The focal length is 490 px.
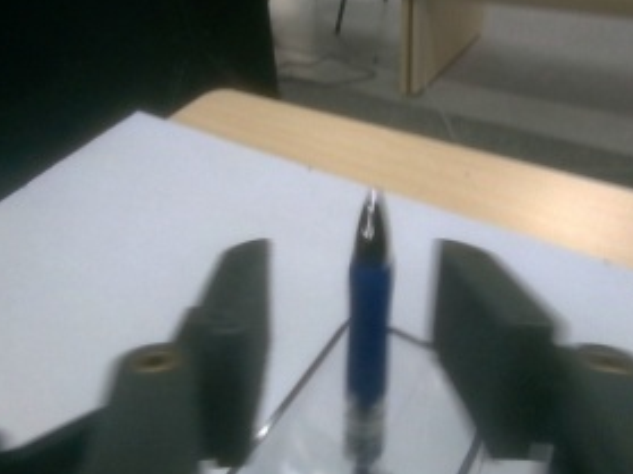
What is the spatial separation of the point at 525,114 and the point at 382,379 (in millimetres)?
1691

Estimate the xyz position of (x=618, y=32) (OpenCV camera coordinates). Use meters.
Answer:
(1.208, -0.818, 1.996)

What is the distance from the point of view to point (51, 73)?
33.38 inches

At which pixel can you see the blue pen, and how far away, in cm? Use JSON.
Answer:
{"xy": [368, 302], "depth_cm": 11.5}

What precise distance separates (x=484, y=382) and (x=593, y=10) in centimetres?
161.3

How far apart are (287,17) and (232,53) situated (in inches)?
54.32

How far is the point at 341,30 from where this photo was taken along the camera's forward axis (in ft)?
7.352

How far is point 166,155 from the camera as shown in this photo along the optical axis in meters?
0.400

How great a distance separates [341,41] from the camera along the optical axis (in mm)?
2162

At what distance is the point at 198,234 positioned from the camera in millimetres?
326

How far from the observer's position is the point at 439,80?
183.5 centimetres

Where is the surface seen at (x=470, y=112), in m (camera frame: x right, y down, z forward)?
(0.517, -0.418, 1.668)

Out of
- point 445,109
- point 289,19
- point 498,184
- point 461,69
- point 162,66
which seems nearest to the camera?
point 498,184

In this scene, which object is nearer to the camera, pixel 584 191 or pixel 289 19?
pixel 584 191

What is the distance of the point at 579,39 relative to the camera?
1.973 m

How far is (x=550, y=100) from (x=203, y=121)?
5.059ft

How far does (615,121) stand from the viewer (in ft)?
5.124

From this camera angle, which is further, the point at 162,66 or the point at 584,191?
the point at 162,66
